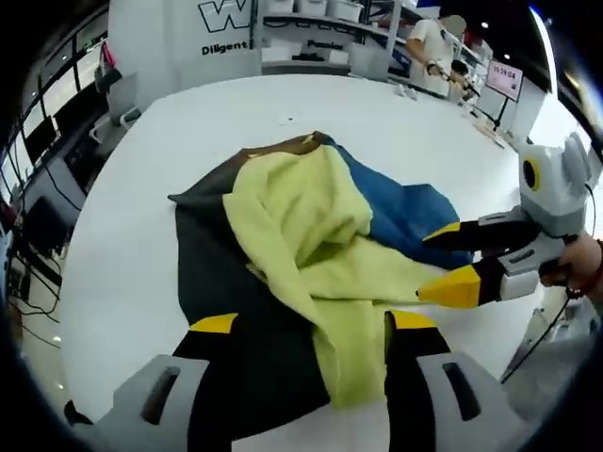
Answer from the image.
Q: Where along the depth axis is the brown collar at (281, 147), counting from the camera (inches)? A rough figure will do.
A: 12 inches
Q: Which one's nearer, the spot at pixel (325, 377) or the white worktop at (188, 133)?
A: The spot at pixel (325, 377)
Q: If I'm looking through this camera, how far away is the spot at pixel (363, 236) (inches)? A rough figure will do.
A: 8 inches
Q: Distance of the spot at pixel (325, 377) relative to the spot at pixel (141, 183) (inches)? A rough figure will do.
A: 14 inches
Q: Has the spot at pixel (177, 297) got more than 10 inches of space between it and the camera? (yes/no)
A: No
